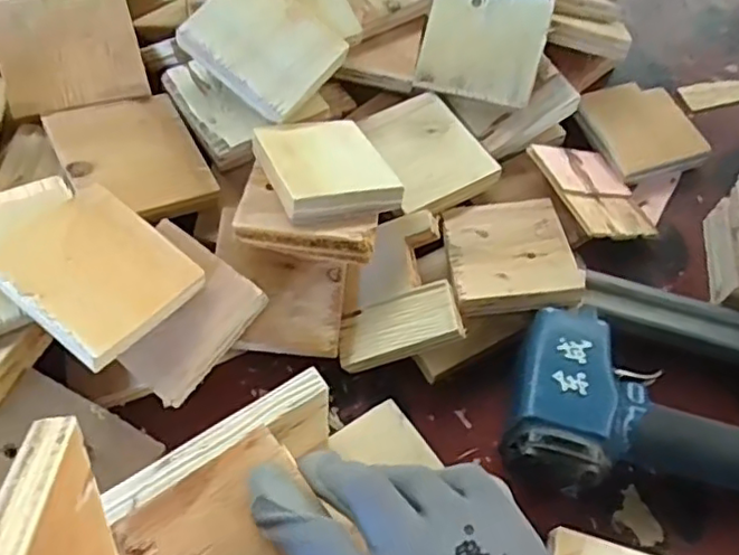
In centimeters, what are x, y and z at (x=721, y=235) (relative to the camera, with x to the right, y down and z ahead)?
(26.4, -3.1, 50.6)

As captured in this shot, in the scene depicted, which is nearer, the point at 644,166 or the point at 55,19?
the point at 55,19

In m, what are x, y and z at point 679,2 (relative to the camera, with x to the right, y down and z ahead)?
(0.308, -0.272, 0.683)

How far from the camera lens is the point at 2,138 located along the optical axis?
458 millimetres

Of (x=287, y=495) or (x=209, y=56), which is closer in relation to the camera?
(x=287, y=495)

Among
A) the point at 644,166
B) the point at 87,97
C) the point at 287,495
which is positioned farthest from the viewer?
the point at 644,166

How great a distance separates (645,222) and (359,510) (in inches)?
13.94

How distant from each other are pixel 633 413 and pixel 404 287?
162 mm

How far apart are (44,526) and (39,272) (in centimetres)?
20.3

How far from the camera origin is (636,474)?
42.8 cm

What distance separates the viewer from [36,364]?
397 millimetres

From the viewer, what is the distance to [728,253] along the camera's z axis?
494 mm

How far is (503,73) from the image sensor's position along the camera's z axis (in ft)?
1.69

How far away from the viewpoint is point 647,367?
46.5 cm

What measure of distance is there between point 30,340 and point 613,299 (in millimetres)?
369

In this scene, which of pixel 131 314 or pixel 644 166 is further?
pixel 644 166

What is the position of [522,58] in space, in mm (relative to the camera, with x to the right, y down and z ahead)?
(114, -162, 511)

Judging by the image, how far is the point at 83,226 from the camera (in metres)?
0.40

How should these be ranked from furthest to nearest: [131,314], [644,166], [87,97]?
1. [644,166]
2. [87,97]
3. [131,314]

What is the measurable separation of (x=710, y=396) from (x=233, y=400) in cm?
32.4

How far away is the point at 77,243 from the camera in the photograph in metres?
0.40

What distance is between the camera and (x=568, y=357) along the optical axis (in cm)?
40.4

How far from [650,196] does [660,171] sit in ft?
0.09
